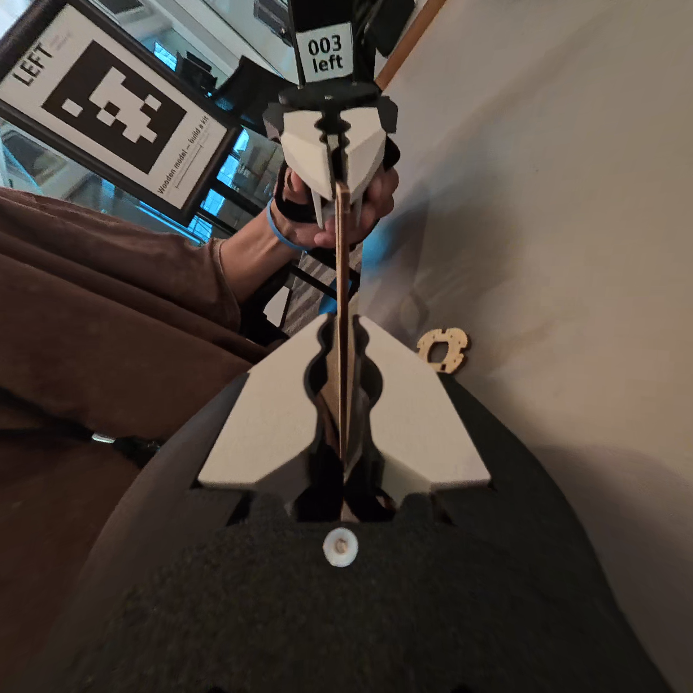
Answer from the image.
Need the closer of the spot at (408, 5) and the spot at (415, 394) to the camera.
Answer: the spot at (415, 394)
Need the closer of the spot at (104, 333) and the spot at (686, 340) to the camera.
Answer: the spot at (686, 340)
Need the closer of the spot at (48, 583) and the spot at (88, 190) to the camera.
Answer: the spot at (48, 583)
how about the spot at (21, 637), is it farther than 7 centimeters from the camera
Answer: yes
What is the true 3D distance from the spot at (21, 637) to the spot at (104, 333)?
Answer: 21.0 centimeters
